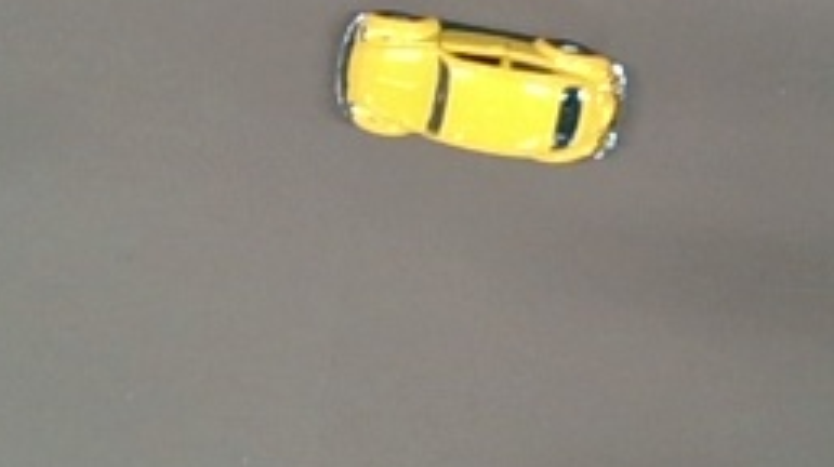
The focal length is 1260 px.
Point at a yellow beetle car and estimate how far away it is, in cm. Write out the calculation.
Location: (485, 92)
Edge pixels: (339, 65), (620, 113)
Apparent size = √((620 − 339)² + (113 − 65)²) = 285 px
True size ≈ 11.1 cm
Depth = focal length × true size / apparent size = 1260 × 11.1 / 285 = 49.1 cm
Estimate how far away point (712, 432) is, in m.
0.55
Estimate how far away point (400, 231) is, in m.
0.52
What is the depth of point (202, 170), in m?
0.52
